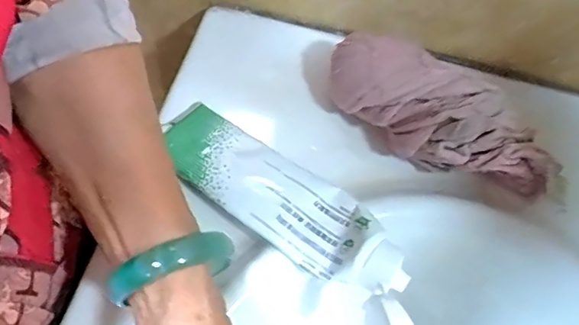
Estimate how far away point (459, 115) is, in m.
0.311
